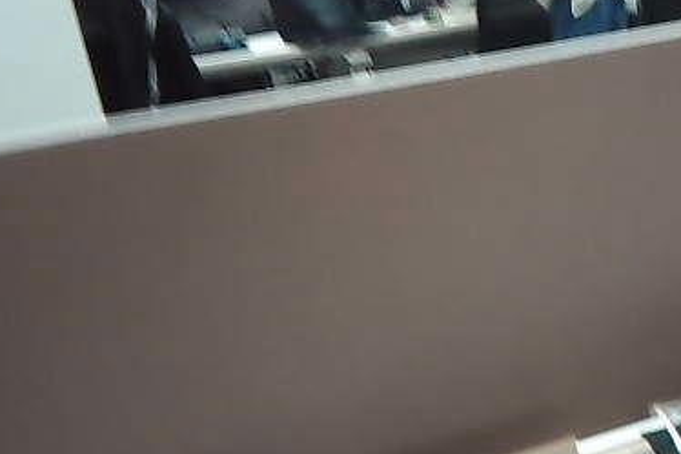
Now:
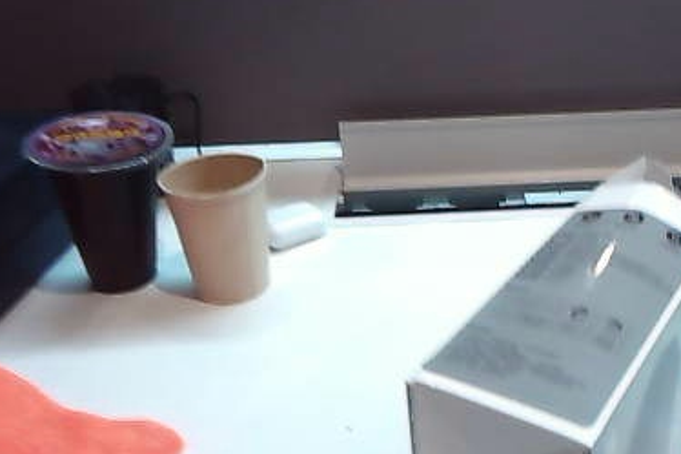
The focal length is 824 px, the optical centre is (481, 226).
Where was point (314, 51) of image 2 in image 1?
out of view
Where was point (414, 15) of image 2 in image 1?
[156, 422]
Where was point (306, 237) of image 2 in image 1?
out of view
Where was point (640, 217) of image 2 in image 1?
out of view
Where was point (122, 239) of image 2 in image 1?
out of view
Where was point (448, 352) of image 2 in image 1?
out of view
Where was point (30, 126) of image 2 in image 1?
out of view
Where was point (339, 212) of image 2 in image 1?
out of view
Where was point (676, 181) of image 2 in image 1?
out of view
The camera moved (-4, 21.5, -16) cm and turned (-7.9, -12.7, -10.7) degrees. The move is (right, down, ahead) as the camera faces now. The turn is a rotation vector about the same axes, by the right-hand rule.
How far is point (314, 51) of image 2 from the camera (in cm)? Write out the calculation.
In image 1: out of view, so can't triangulate
Depth ≈ 77.7 cm
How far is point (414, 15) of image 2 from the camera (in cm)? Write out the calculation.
In image 1: (156, 422)
Lens distortion: small
With the camera's turn undone = (156, 422) rotated by (7.9, 12.7, 10.7) degrees = (339, 255)
Disparity in y = 255 − 15 = 240 px
Pixels from centre = 255 − 226 = 29 px
Depth = (focal length × move down − pixels from centre × move ahead) ÷ disparity = (824 × 21.5 − 29 × (-16)) ÷ 240 = (17716 − (-464)) ÷ 240 = 18180 ÷ 240 = 75.8 cm
